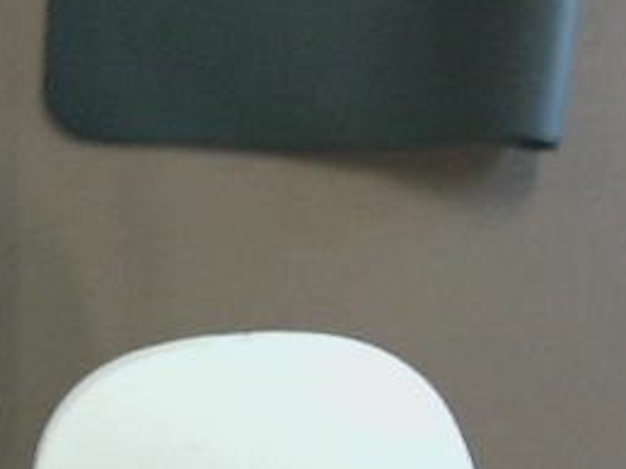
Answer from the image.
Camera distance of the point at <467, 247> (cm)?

26.6cm

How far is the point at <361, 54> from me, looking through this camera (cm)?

26.4cm

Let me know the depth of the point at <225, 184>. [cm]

25.7cm

